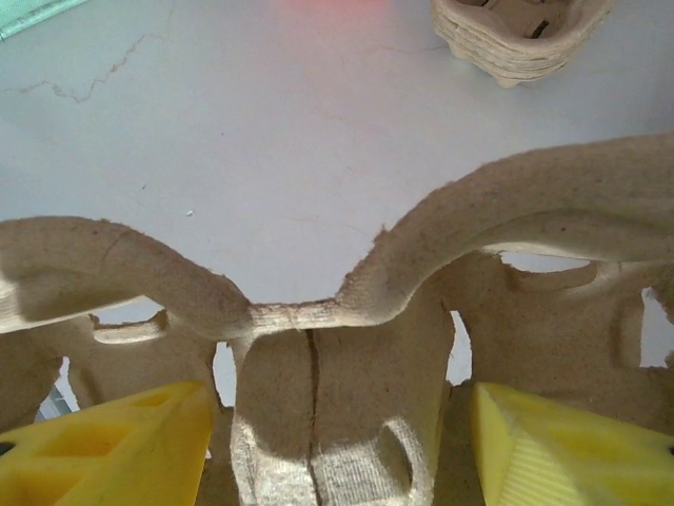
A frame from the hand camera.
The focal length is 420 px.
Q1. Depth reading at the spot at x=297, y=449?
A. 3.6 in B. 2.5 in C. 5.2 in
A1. B

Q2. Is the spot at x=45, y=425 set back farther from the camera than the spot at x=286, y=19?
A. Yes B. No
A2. B

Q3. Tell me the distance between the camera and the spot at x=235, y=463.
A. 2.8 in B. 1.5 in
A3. A

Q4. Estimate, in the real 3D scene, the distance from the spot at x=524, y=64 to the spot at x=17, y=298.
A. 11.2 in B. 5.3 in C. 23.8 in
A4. A

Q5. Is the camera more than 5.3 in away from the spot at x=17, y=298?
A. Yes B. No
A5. B

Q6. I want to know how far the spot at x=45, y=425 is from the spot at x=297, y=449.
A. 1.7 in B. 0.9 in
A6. A

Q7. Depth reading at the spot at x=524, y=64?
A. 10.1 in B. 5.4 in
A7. A

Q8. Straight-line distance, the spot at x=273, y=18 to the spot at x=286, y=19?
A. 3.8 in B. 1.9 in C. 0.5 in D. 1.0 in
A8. C

